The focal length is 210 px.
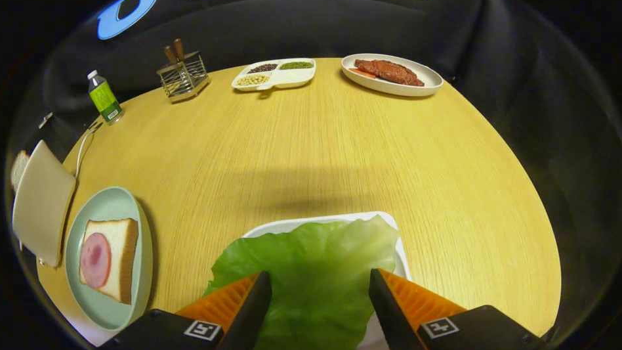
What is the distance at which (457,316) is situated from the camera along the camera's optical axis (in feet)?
0.185

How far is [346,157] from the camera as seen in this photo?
0.238 meters

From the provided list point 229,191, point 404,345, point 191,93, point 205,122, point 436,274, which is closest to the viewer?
point 404,345

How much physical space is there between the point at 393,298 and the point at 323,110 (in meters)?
0.285

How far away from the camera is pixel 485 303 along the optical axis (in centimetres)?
10.9

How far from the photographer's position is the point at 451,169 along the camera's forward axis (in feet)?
0.715

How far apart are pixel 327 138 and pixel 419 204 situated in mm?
140

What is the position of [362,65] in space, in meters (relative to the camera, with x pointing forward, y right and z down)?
(0.370, 0.097, -0.252)

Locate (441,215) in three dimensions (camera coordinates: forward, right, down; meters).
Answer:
(0.180, 0.127, 0.043)

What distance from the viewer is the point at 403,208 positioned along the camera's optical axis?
18.9cm

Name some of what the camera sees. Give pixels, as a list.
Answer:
- toaster [42,201]
- leafy greens [311,289]

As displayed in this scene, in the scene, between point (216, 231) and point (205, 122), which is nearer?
point (216, 231)

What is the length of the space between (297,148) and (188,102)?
322mm

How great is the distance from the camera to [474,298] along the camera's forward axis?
11.6 cm

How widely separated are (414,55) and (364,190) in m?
0.648

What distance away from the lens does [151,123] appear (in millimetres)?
357

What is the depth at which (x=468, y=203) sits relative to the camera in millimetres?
185

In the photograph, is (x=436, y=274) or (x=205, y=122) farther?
(x=205, y=122)
